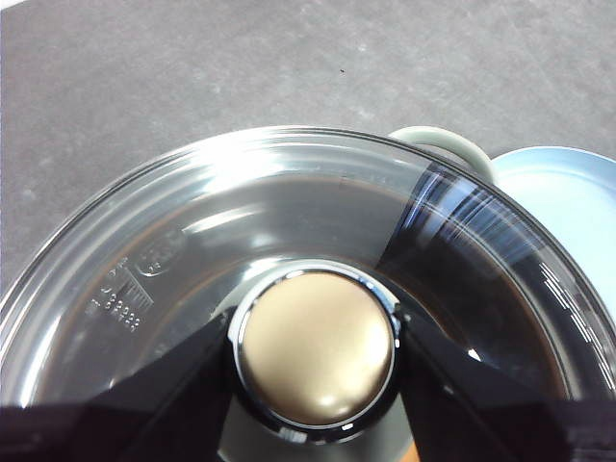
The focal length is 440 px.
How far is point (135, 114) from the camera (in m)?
0.403
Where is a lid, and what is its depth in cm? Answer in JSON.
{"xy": [169, 247], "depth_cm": 20.4}
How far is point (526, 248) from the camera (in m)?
0.195
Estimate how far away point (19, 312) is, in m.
0.173
